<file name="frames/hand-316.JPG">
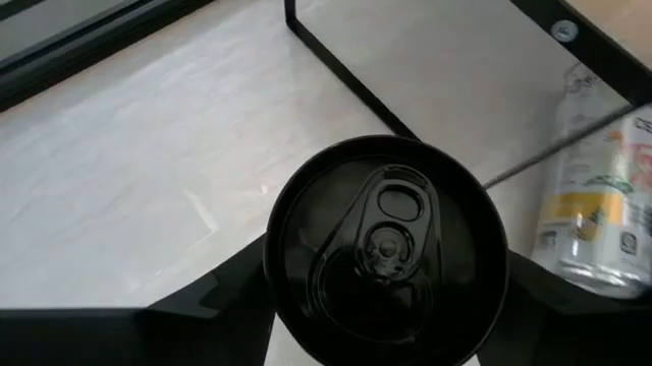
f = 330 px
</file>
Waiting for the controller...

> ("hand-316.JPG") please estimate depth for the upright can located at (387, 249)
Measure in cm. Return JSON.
{"value_cm": 7.6}
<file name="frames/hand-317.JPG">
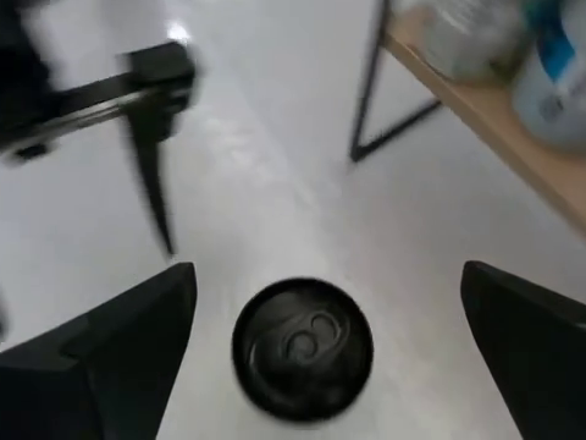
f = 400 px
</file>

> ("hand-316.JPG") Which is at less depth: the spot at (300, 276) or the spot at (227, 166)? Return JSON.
{"value": "spot at (300, 276)"}
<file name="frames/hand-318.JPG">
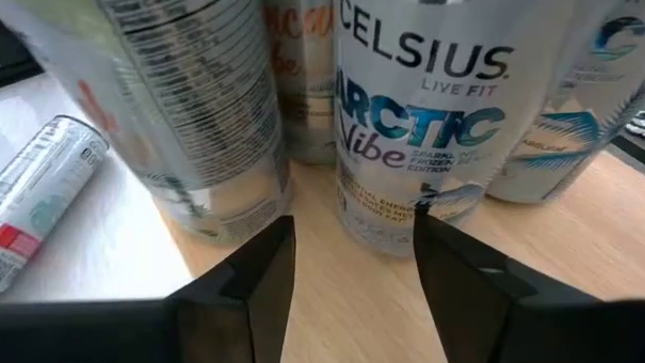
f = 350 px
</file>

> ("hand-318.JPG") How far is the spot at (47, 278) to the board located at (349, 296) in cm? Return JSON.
{"value_cm": 30.0}
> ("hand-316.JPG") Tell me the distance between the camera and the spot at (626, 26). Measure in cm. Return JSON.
{"value_cm": 29.7}
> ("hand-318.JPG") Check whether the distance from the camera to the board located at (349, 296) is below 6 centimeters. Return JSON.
{"value": false}
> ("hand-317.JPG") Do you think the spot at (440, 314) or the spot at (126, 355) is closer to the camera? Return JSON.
{"value": "spot at (126, 355)"}
